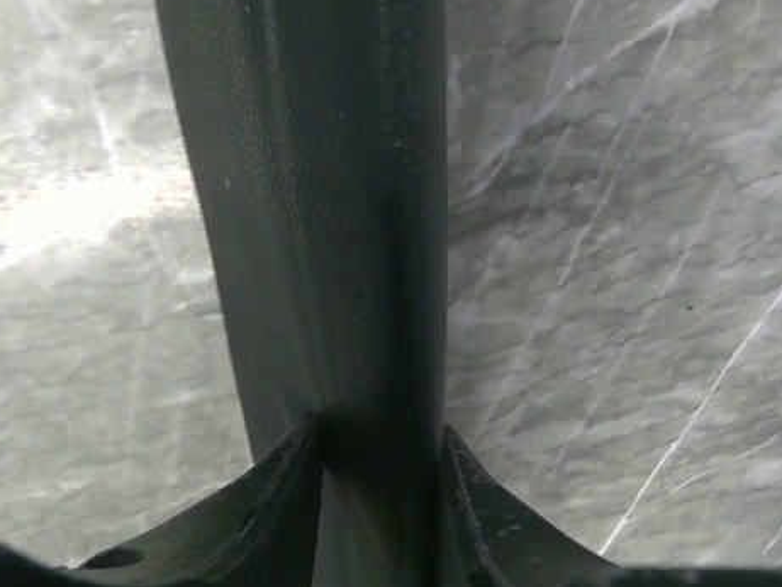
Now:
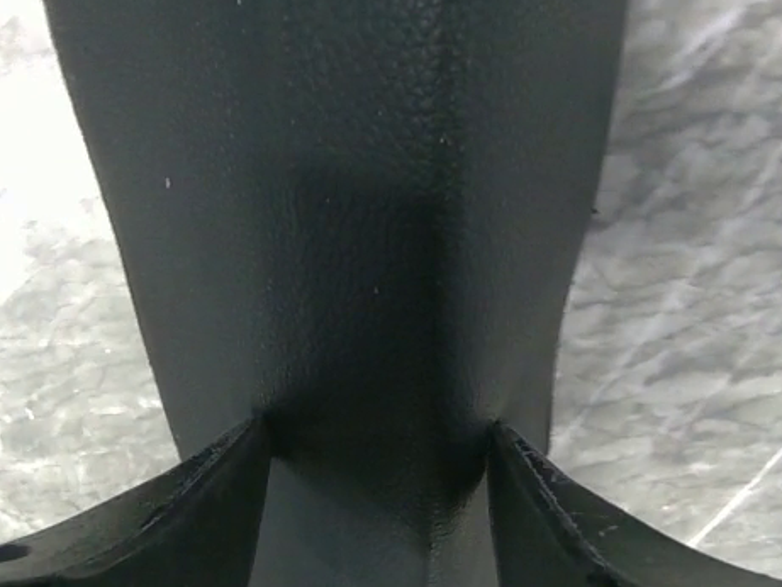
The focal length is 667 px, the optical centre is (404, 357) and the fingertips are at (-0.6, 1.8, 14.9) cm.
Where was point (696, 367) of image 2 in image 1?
[554, 416]
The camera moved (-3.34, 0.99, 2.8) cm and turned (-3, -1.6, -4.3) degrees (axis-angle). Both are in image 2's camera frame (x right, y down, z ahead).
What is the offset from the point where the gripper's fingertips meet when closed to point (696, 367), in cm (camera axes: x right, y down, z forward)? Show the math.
Same point in image 1: (554, 416)
Lens distortion: small
Without the rotation = (554, 416) rotated by (3, 1.6, 4.3) degrees = (570, 393)
Disparity in x = 570 - 696 = -126 px
Pixels from centre = 570 - 404 = 166 px
Depth = (focal length × move right - pixels from centre × move ahead) / disparity = (667 × (-3.34) - 166 × 2.8) / (-126) = (-2227.78 - 464.8) / (-126) = -2692.58 / (-126) = 21.4 cm
Right of the camera = (x - centre x) × depth / focal length = (696 - 404) × 21.4 / 667 = 9.4 cm
Down from the camera = (y - centre y) × depth / focal length = (367 - 357) × 21.4 / 667 = 0.3 cm
From the fingertips = (right, down, depth) - fingertips = (9.4, 0.3, 21.4) - (-0.6, 1.8, 14.9) = (10.0, -1.5, 6.5) cm
Would the fingertips close on that exact spot? no
